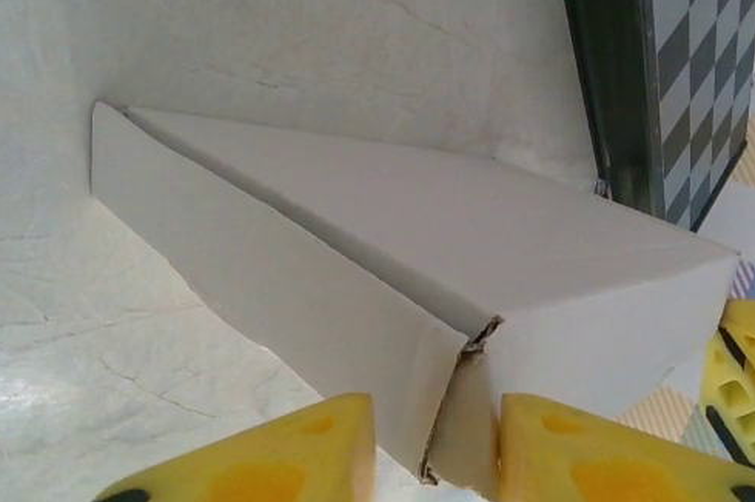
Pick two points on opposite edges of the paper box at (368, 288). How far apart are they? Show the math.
Actual span ≈ 16.4 cm
Edges: (96, 194), (653, 387)
Apparent span = √((653 - 96)² + (387 - 194)²) = 589 px
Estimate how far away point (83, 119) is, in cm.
16.0
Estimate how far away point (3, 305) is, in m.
0.161
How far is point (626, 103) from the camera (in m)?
0.362
